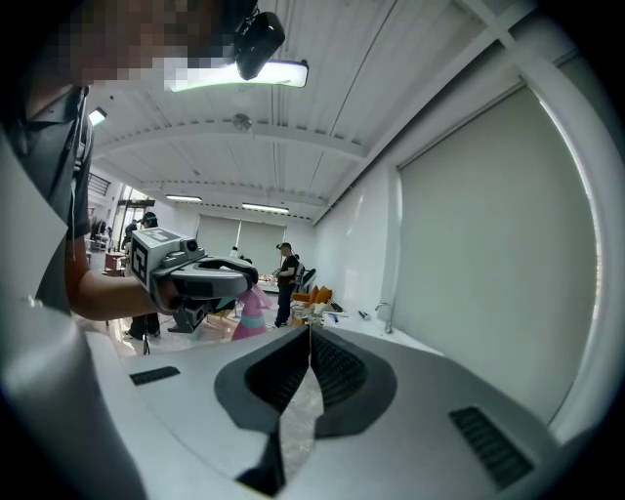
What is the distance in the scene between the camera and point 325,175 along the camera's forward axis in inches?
93.60

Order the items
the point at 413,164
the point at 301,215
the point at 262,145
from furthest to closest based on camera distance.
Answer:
the point at 301,215
the point at 262,145
the point at 413,164

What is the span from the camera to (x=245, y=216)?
13.347 feet

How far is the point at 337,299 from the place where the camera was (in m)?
2.362

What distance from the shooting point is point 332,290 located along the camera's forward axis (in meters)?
2.638

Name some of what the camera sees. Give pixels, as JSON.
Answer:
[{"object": "pink bottle", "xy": [252, 314]}]

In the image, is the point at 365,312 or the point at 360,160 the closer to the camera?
the point at 365,312

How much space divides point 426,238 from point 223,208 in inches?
190.19

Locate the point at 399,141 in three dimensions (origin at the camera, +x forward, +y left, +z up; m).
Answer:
(1.197, -0.907, 1.147)

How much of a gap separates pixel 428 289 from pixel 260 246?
13.299ft

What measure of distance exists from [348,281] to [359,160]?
164.4cm

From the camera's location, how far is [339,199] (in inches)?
117.36

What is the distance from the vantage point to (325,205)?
3317 millimetres

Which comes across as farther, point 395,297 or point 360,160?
point 360,160

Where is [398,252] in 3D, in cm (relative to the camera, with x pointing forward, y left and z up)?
(138.2, -87.8, -2.0)

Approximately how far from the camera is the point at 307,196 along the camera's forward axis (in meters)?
3.248

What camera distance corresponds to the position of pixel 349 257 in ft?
7.108

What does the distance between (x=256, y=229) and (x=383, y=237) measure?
144.26 inches
